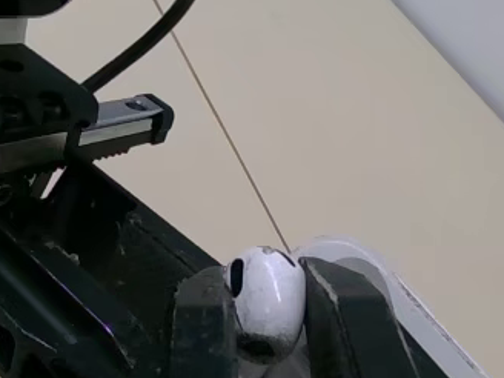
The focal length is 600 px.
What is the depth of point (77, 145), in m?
0.140
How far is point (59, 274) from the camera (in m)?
0.111
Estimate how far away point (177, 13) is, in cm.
18.4
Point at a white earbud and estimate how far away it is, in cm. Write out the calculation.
Location: (266, 283)
Edges: (259, 248), (280, 360)
Span in pixels = √((280 − 259)² + (360 − 248)²) = 114 px
Real span ≈ 1.8 cm
Depth = focal length × real span / span in pixels = 600 × 1.8 / 114 = 9.5 cm
